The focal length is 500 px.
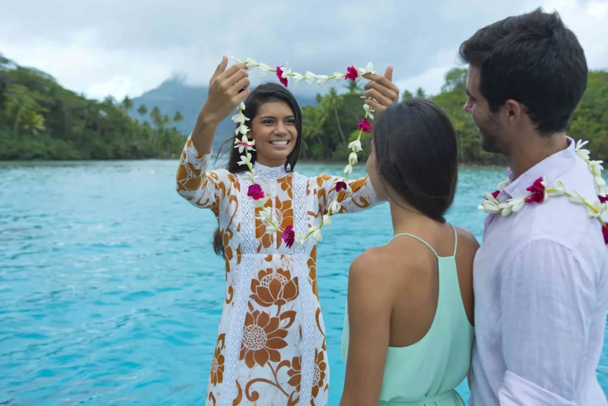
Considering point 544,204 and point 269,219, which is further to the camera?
point 269,219

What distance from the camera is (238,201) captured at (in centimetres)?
217

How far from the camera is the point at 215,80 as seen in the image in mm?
1771

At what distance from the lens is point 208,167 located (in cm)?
198

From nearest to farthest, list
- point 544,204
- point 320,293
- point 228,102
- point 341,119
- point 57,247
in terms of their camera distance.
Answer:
point 544,204, point 228,102, point 320,293, point 57,247, point 341,119

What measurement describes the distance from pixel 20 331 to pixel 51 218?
7894 mm

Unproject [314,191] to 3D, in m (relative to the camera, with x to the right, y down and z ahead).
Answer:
(0.05, -0.05, 2.32)

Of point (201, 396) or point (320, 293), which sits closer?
point (201, 396)

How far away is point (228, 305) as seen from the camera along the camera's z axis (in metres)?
2.11

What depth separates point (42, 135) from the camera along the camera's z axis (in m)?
51.8

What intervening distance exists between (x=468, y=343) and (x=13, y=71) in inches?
2418

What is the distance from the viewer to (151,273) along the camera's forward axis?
7.84 m

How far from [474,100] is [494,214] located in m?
0.30

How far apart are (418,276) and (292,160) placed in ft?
4.36

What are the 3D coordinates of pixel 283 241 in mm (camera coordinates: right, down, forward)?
(-88, 163, 2145)

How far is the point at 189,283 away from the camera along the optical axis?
748cm

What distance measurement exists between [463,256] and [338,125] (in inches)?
1794

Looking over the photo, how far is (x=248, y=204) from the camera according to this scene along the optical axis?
7.09 feet

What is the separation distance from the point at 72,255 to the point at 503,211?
8.76 meters

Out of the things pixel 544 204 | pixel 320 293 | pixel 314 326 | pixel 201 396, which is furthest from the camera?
pixel 320 293

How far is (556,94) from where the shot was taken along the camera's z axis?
1.15 metres

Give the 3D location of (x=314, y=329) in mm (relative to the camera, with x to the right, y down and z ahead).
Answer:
(44, 536, 2129)
